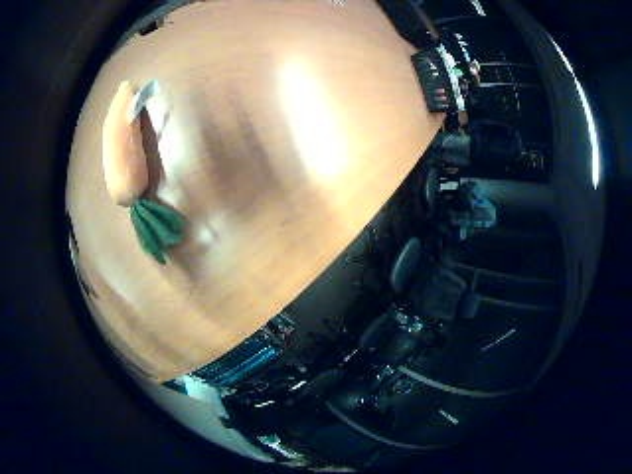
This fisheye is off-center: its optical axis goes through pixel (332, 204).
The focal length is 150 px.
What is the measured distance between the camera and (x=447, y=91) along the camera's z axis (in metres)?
0.485

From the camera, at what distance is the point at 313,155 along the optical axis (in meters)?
0.225

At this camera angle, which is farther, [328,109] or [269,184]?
[328,109]

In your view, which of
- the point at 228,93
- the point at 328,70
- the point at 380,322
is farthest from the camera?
the point at 380,322

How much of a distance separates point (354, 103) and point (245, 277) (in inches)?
14.50

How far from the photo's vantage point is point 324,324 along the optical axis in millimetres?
1308

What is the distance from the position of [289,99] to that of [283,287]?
29.5 centimetres

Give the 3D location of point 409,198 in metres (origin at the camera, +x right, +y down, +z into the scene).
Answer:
(1.228, -0.055, 2.205)

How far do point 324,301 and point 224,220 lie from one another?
1472 millimetres

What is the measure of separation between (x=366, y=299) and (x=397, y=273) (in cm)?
97.5

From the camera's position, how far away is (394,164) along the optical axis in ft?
1.267

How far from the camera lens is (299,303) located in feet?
3.592

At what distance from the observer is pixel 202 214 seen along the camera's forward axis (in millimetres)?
135

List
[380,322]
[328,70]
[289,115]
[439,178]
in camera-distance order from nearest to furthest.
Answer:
[289,115], [328,70], [380,322], [439,178]

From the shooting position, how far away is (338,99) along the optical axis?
0.245 m

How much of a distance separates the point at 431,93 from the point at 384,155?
0.595 metres

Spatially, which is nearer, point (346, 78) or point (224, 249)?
point (224, 249)

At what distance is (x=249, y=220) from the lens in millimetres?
174

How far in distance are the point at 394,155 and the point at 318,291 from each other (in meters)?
1.302

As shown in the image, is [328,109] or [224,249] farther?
[328,109]

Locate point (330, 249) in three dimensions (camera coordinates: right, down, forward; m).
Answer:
(-0.005, 0.090, 0.268)

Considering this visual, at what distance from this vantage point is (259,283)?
186 mm

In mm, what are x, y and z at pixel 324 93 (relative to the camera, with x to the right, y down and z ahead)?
(-16, -193, 224)
